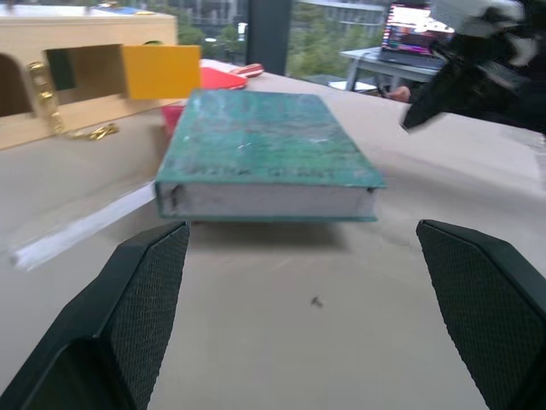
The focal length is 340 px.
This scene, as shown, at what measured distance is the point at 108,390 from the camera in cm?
6.0

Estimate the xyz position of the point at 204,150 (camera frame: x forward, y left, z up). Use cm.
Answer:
(27.5, 5.6, 4.7)

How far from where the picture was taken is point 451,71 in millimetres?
284

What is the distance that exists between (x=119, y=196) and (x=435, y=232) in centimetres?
28.1

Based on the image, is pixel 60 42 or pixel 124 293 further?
pixel 60 42

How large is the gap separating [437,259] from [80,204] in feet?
0.943

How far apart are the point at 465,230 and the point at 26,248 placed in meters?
0.267

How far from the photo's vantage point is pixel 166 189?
0.769ft

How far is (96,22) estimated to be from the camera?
1.313 feet

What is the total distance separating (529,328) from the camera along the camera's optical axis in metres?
0.061

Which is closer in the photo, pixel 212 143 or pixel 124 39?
pixel 212 143

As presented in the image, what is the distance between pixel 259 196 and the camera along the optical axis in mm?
241

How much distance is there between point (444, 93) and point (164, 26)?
1.260 ft

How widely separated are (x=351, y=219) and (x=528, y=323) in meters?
0.195

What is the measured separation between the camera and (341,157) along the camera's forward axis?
280 mm

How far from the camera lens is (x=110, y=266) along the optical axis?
70mm

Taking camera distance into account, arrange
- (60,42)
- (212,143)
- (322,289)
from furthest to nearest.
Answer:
(60,42) → (212,143) → (322,289)

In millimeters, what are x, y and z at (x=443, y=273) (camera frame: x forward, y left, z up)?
(90, -45, -17)

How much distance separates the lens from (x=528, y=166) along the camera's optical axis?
1.469ft

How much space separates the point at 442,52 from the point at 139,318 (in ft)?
1.023

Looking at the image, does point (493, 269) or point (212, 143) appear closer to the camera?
point (493, 269)

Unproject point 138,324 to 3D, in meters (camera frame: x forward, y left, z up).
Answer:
(0.067, 0.027, -0.023)

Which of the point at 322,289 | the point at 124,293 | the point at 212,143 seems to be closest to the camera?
the point at 124,293
